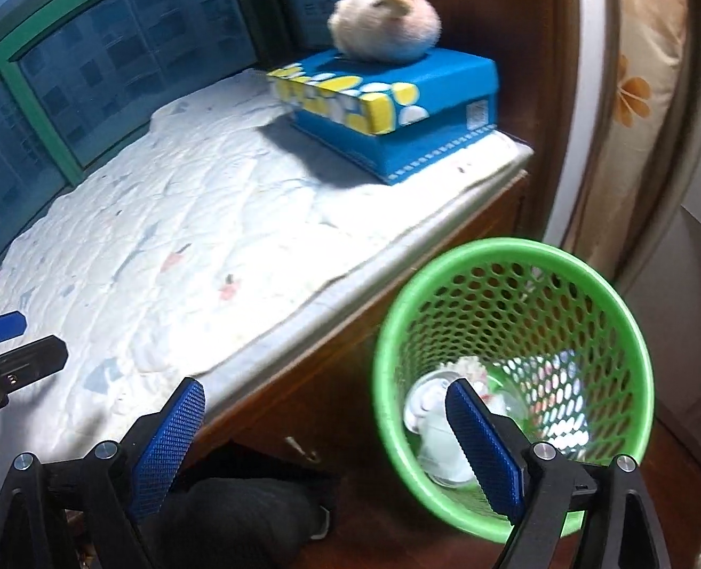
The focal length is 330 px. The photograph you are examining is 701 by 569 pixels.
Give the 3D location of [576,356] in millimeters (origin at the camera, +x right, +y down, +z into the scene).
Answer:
(268, 82, 313)

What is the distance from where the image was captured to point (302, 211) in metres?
0.288

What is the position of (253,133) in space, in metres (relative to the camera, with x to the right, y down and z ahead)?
(-0.137, -0.221, 0.429)

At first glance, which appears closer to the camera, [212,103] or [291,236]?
[291,236]

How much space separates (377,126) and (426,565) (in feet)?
2.572

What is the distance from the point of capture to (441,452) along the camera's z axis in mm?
346

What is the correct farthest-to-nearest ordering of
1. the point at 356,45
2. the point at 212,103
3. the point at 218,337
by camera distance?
the point at 212,103, the point at 356,45, the point at 218,337

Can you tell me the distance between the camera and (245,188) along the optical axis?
336 millimetres

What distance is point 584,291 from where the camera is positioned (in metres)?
0.280

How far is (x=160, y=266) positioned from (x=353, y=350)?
207 mm

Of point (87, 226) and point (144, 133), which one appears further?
point (144, 133)

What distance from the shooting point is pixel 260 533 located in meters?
0.258

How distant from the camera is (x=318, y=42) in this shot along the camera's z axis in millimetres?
701

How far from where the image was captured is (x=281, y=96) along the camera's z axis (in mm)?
338

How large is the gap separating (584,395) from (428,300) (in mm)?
231

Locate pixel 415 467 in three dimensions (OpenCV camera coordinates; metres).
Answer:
(0.046, 0.123, 0.195)

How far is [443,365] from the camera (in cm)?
44.5

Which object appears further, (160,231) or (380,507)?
(380,507)

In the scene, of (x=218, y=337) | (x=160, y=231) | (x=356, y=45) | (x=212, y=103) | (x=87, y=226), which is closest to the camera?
(x=218, y=337)

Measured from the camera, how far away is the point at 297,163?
34.1 centimetres

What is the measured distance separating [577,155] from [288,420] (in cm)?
65.3

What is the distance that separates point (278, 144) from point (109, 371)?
0.323 m

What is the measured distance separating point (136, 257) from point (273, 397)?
0.223 metres
